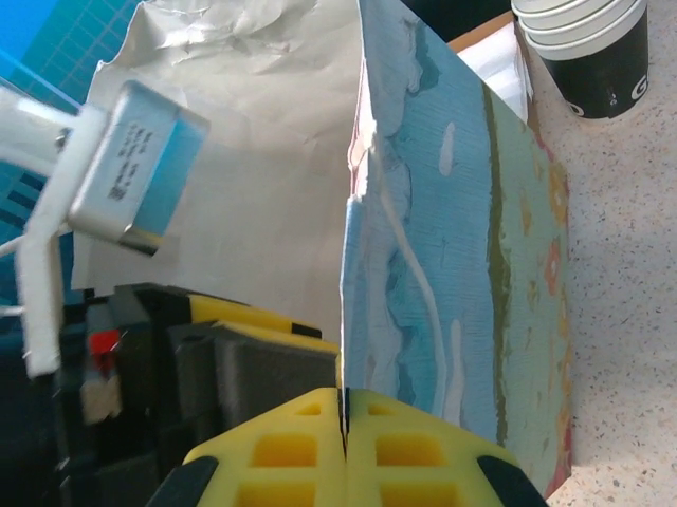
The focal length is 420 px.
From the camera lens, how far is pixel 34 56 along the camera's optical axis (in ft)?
2.37

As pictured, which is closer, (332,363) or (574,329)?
(332,363)

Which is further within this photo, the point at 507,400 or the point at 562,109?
the point at 562,109

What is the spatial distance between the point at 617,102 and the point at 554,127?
6.5cm

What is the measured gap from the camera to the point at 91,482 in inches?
3.65

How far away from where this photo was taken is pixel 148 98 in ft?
0.36

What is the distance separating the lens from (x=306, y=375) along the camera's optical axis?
11.8 centimetres

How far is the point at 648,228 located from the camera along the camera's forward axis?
1.065 ft

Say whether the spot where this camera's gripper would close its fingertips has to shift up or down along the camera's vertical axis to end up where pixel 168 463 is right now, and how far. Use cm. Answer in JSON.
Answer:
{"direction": "down", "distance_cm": 1.7}

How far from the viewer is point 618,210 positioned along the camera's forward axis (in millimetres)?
346

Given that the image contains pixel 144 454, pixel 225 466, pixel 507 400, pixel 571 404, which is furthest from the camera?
pixel 571 404

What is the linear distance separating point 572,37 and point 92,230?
365 millimetres

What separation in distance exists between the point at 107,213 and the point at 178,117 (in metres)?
0.03

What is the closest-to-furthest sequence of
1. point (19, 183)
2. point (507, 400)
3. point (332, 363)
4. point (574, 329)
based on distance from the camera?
1. point (332, 363)
2. point (507, 400)
3. point (574, 329)
4. point (19, 183)

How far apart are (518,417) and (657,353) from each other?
173mm

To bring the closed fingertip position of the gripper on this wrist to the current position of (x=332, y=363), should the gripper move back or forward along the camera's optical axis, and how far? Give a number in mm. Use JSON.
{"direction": "forward", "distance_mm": 29}

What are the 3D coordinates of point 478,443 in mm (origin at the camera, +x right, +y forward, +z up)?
(22, 67, -30)

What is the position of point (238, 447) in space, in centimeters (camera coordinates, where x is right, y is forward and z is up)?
(-1.6, 6.7, -3.1)

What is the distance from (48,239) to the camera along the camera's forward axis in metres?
0.10

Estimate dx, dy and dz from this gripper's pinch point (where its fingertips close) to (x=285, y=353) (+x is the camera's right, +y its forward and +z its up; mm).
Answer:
(-17, 21, 8)

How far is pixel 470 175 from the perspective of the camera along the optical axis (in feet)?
0.47

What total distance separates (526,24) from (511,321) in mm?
286

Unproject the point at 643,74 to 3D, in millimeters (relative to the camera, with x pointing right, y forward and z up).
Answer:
(264, 357, 160)

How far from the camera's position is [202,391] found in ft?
0.36

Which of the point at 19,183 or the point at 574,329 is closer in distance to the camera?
the point at 574,329

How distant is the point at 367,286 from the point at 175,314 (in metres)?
0.10

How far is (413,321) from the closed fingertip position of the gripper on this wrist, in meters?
0.03
